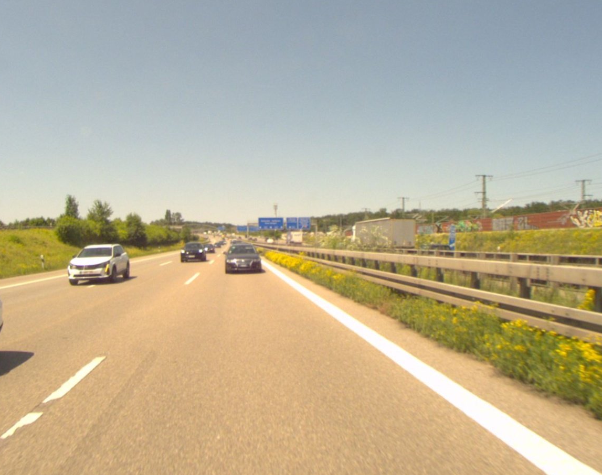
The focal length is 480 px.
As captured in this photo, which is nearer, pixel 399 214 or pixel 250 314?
pixel 250 314

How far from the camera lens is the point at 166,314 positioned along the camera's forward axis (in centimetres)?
1085

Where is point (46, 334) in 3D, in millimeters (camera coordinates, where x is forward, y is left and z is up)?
(8455, 4924, -1858)

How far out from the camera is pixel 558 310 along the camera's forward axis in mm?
7900

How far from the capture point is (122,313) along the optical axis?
1107 cm

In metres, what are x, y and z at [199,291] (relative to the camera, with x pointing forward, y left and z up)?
(15.75, 3.57, -1.83)

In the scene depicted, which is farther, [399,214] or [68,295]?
[399,214]

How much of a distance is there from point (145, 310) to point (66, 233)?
57.0 meters

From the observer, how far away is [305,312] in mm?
10939

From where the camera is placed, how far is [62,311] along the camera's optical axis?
449 inches

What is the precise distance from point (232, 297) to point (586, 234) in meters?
48.7

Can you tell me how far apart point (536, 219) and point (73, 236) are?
198ft

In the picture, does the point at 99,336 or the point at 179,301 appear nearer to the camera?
the point at 99,336

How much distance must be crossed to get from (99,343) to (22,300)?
8419 mm

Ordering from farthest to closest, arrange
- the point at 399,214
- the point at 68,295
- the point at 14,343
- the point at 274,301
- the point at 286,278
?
the point at 399,214 → the point at 286,278 → the point at 68,295 → the point at 274,301 → the point at 14,343

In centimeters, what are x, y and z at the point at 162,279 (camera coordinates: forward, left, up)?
(2154, 664, -194)

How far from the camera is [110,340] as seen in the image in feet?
26.0

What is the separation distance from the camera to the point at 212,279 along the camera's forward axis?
67.2 feet

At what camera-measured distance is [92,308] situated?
39.5ft

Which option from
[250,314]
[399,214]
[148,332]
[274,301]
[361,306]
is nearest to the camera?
[148,332]

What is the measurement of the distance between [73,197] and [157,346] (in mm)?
69670

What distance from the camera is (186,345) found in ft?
24.9

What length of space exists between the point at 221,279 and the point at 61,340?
12.6m
